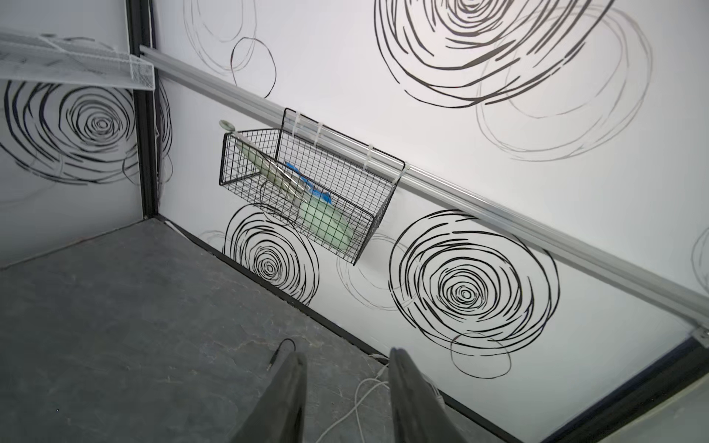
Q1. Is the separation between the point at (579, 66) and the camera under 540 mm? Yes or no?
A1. Yes

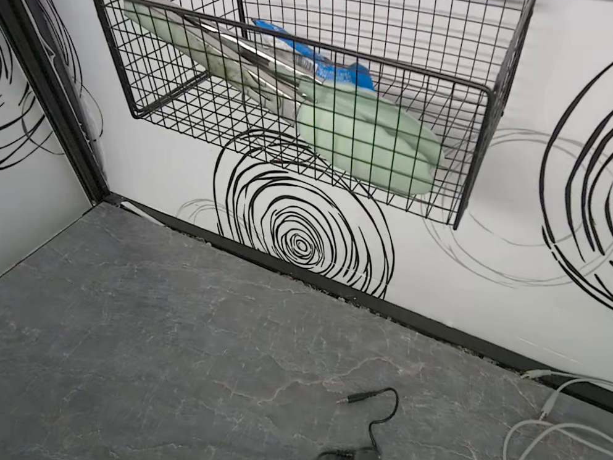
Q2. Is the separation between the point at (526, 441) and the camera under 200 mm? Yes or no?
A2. No

